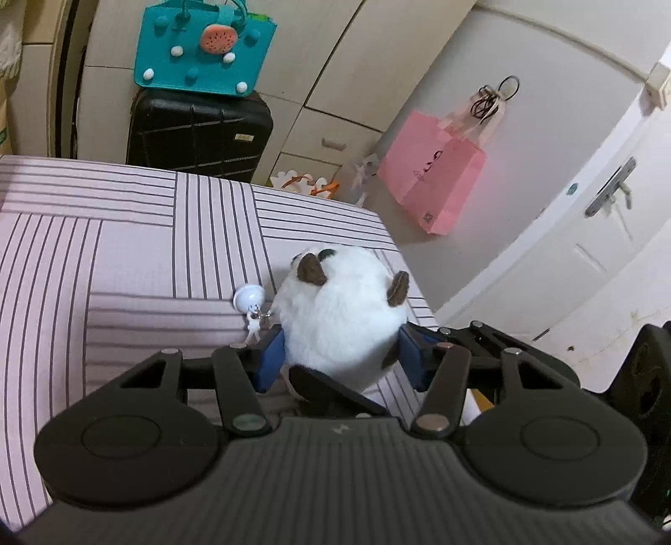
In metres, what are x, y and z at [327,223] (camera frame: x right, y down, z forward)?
(-0.011, -0.034, 0.302)

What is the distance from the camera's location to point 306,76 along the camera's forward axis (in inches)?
32.69

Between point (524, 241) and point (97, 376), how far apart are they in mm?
804

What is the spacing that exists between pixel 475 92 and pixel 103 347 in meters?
1.012

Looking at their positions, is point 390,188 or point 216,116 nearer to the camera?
point 216,116

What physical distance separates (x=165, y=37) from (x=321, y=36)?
1.488 feet

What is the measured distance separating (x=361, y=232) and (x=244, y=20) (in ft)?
1.796

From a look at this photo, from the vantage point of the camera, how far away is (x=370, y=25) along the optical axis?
0.741 meters

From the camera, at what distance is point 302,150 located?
1059mm

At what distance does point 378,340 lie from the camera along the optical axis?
141mm

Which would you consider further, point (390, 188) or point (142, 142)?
point (390, 188)

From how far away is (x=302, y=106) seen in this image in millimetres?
915

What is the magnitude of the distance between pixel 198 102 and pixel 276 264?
575 millimetres

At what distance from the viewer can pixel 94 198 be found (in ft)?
0.580

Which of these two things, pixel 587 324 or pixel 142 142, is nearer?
pixel 142 142

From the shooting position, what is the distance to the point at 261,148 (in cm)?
74.9

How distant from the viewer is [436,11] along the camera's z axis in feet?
2.413

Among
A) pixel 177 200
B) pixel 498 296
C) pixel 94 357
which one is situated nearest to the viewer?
pixel 94 357

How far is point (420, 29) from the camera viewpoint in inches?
31.01

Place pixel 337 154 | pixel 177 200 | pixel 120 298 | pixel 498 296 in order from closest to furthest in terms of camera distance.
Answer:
1. pixel 120 298
2. pixel 177 200
3. pixel 498 296
4. pixel 337 154

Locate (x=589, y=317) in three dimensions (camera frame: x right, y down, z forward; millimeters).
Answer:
(1259, 295, 1179)

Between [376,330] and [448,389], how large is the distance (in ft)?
0.216

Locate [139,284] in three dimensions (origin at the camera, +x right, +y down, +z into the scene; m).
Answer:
(-0.121, 0.016, 0.162)
